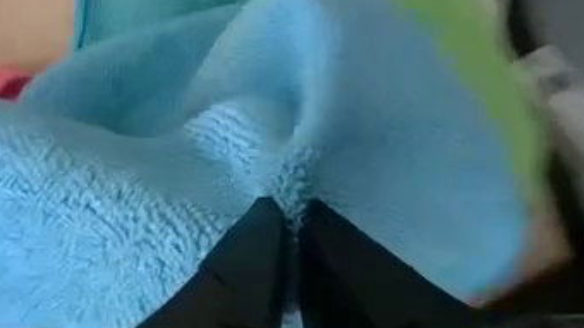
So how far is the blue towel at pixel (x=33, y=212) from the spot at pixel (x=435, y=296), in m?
0.102 m
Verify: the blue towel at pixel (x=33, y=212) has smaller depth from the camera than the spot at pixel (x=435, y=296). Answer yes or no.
no
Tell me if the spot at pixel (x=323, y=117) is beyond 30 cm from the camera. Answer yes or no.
no
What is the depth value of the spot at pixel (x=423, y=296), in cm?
7.0 cm
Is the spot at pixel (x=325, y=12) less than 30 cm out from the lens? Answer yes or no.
yes
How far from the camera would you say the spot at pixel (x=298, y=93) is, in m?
0.136 m
